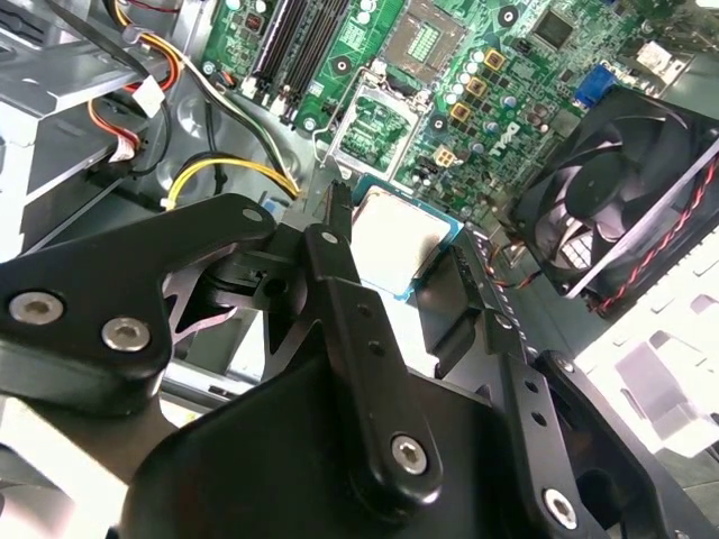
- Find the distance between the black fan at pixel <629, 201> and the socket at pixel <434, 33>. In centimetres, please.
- Roughly 15 cm.
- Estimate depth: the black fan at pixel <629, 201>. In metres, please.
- Approximately 0.20 m.
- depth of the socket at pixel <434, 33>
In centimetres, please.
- About 27 cm from the camera.
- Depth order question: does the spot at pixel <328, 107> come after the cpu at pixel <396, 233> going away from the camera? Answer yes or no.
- Yes.
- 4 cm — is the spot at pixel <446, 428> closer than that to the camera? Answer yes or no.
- No.
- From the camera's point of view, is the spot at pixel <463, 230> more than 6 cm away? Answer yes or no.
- Yes.
